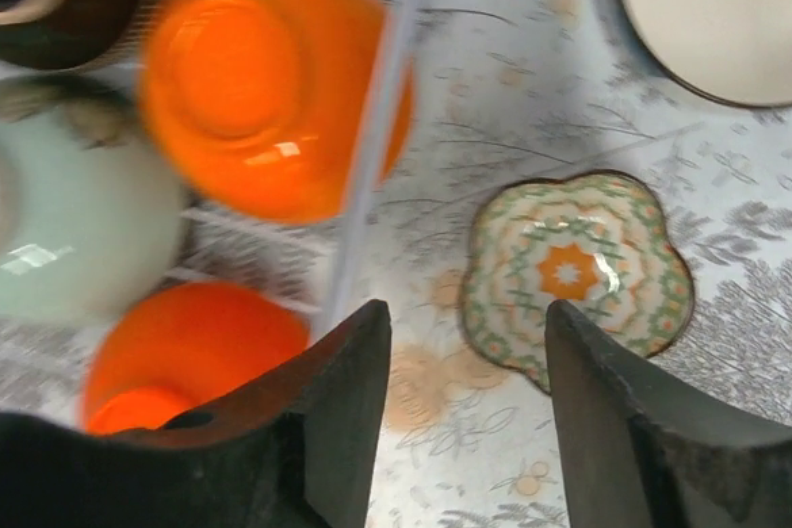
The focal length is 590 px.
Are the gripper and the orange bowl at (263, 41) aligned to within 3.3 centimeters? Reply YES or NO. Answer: NO
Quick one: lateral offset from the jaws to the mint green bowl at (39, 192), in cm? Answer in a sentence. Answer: The lateral move that lines the hand up with the mint green bowl at (39, 192) is 16.3 centimeters left.
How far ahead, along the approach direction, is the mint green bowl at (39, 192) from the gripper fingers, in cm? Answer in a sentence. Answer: Moving straight along its axis, the tool tip reaches the level of the mint green bowl at (39, 192) after 7.4 centimeters.
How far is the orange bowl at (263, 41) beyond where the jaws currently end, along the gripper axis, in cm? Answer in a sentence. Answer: The gripper's remaining advance to be level with the orange bowl at (263, 41) is 10.5 centimeters.
